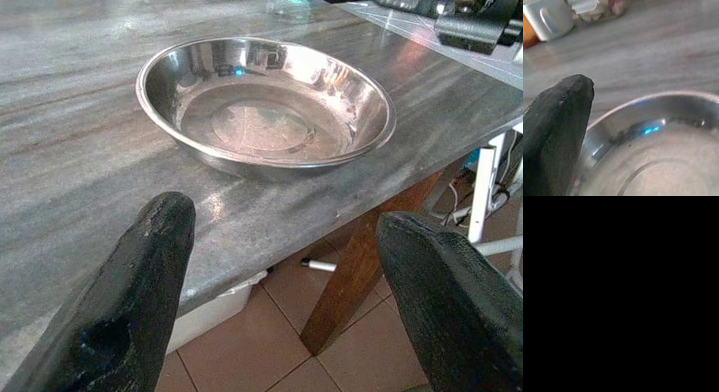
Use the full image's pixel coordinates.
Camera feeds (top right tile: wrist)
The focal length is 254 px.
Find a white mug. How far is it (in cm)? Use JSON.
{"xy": [550, 15], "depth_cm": 49.5}
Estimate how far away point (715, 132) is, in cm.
20.0
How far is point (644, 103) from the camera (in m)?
0.230
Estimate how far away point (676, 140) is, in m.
0.207
